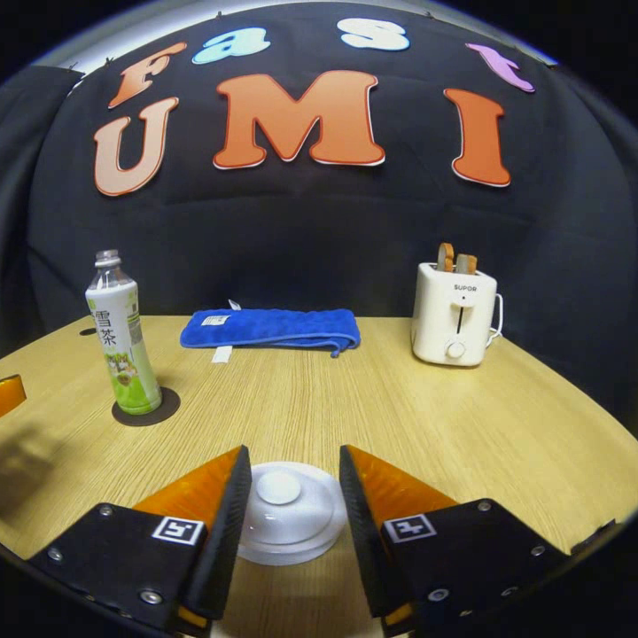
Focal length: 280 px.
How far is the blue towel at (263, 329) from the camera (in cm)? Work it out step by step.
Real size: about 38.4 cm
Opposite edges: (179, 334), (357, 325)
Size in the image = sqrt((357 - 179)^2 + (334 - 325)^2) = 178 px
Depth = focal length * real size / size in the image = 280 * 38.4 / 178 = 60.4 cm
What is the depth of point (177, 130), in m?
0.525
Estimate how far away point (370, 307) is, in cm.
69.1
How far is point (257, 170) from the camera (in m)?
0.565
